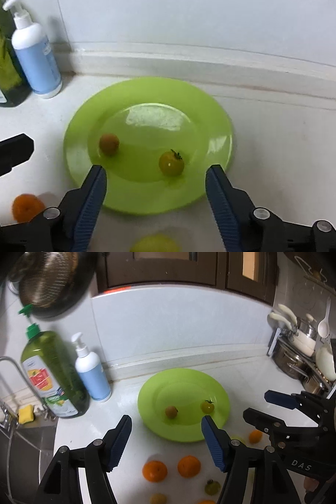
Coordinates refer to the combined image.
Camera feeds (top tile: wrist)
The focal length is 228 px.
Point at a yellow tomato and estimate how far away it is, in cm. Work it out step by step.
Location: (171, 163)
Edges: (165, 151), (177, 176)
Size in pixels = √((177 − 165)² + (176 − 151)²) = 28 px
True size ≈ 3.1 cm
Distance from the camera = focal length × true size ÷ size in pixels = 228 × 3.1 ÷ 28 = 25.2 cm
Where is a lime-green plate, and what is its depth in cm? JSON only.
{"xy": [189, 201], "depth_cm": 22.0}
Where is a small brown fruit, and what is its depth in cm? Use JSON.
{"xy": [109, 143], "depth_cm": 27.2}
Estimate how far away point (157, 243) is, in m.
0.170
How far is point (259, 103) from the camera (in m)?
0.342
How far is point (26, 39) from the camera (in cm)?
29.3
